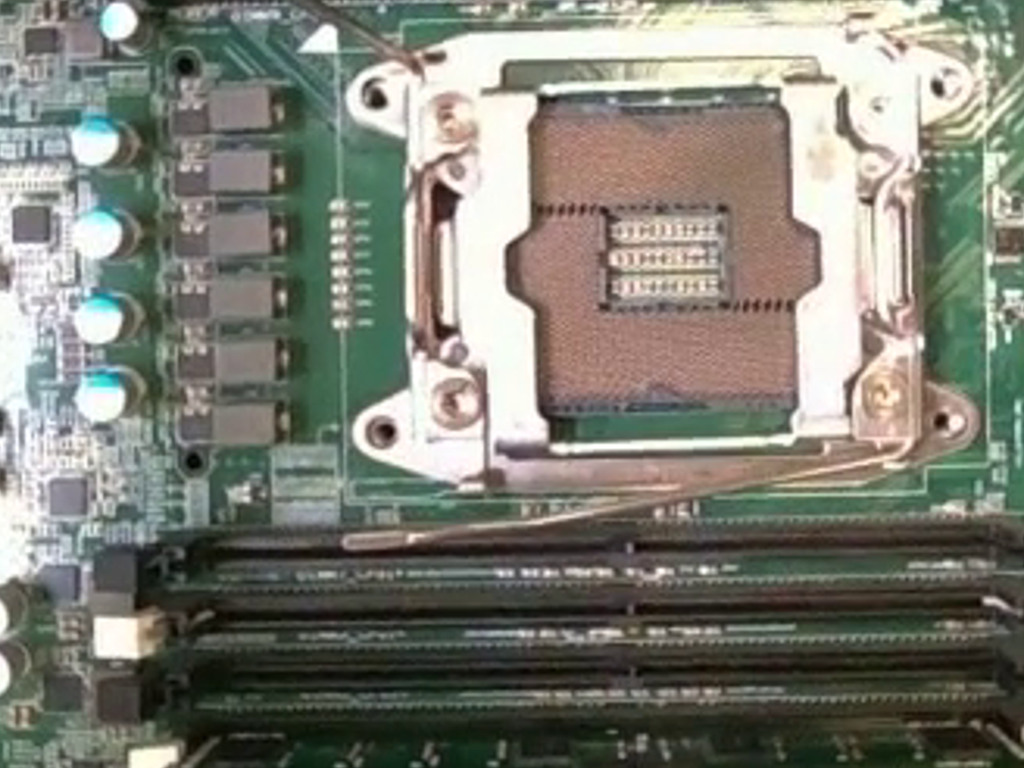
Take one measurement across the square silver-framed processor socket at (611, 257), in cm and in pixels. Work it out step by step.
True span ~ 8.3 cm
Edge pixels: (404, 262), (915, 252)
Span in pixels = sqrt((915 - 404)**2 + (262 - 252)**2) = 511 px
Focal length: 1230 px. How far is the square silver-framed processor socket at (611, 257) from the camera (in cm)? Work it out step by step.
Depth = focal length * true span / span in pixels = 1230 * 8.3 / 511 = 20.0 cm
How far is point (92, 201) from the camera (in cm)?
20.8
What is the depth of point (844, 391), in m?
0.200
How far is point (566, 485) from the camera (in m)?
0.205
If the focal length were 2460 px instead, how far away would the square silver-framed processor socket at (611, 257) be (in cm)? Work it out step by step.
Depth = focal length * true span / span in pixels = 2460 * 8.3 / 511 = 40.0 cm
